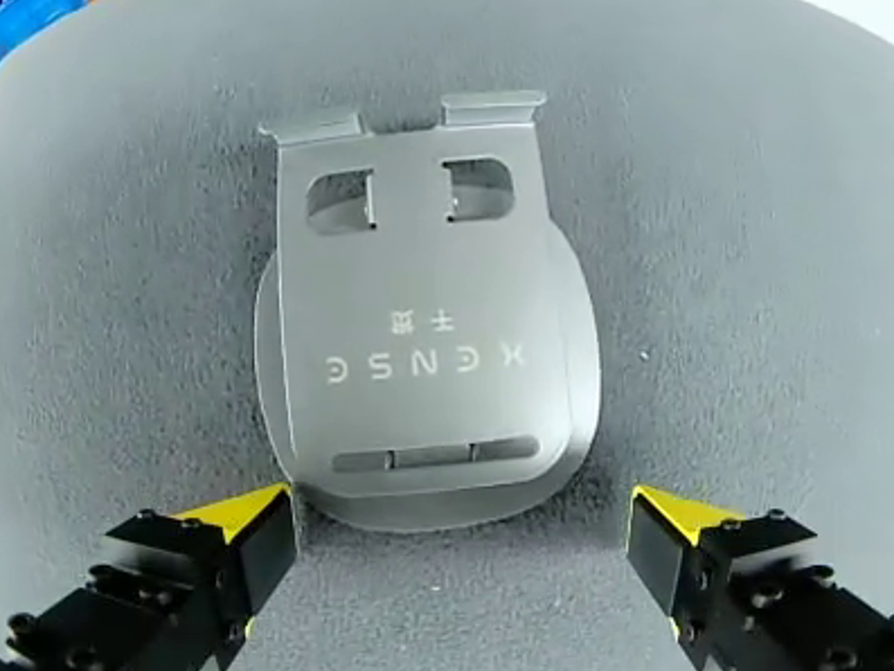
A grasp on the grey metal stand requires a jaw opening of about 8.3 centimetres.
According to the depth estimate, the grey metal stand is 9.5 centimetres from the camera.
